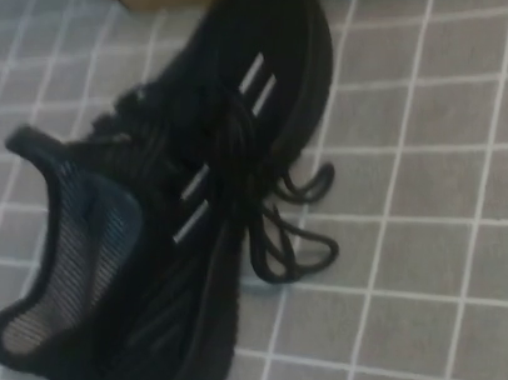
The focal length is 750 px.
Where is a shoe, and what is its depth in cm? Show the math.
Position in the image: (172, 228)
Edges: (22, 370), (326, 20)
Span in pixels = sqrt((326 - 22)^2 + (370 - 20)^2) = 464 px
True span: about 24.4 cm
Distance = focal length * true span / span in pixels = 750 * 24.4 / 464 = 39.4 cm
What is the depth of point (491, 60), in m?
0.381
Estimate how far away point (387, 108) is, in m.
0.400
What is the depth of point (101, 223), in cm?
35.0
